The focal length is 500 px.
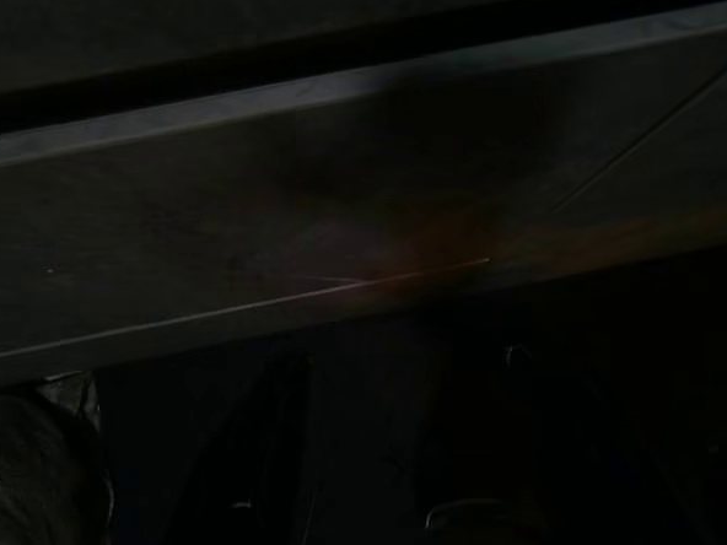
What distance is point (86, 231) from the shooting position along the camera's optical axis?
14.6 centimetres

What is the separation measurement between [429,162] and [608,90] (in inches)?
1.93

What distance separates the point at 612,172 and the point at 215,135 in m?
0.158

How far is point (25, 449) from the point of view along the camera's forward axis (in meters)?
0.584

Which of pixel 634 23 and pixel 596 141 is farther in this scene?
pixel 596 141

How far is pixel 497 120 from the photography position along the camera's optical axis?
123 mm

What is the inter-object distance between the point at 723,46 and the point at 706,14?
1.6cm

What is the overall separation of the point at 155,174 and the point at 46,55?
4.4 centimetres

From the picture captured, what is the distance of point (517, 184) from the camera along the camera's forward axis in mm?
186

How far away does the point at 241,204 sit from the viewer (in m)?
0.148

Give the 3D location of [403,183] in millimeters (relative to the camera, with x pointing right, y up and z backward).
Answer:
(13, 28, -157)

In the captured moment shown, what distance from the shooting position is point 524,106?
0.117 m

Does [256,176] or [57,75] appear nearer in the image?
[57,75]

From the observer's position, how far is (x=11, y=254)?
153mm

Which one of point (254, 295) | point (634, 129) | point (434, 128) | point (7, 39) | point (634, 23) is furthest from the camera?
point (254, 295)

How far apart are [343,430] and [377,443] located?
47 mm

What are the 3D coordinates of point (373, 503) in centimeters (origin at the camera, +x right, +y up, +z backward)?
(1.5, -29.2, -62.7)

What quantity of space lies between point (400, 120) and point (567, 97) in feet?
0.135

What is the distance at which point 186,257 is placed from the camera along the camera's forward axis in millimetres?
197

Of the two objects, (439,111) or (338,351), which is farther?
(338,351)

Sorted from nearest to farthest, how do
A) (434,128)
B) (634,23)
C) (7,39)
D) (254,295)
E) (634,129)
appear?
(7,39) → (634,23) → (434,128) → (634,129) → (254,295)

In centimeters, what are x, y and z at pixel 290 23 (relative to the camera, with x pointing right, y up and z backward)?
(-1.1, 3.9, -7.7)

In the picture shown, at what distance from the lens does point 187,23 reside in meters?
0.073
